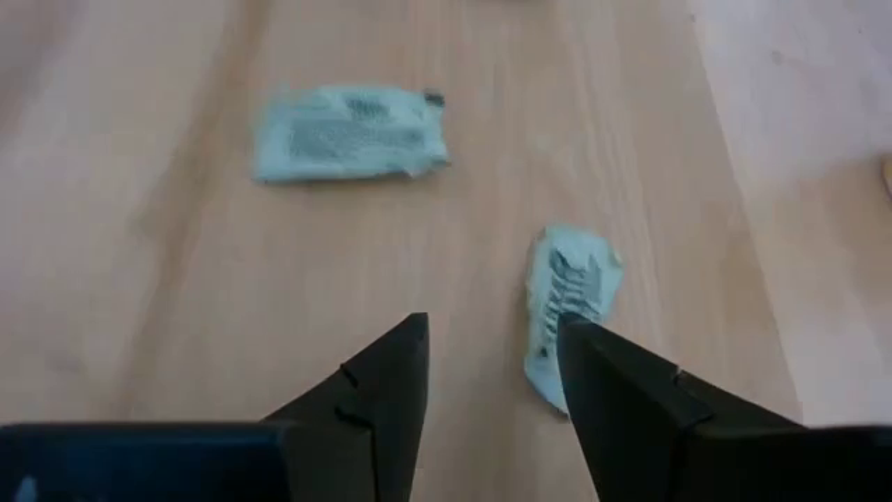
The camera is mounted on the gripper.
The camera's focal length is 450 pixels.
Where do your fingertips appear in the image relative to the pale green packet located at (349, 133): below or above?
Below.
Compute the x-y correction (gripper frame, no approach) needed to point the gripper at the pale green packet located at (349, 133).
Left by 4.0 centimeters, up by 4.3 centimeters.
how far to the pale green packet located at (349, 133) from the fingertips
7.1 centimeters.
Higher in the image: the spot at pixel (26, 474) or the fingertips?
The fingertips.
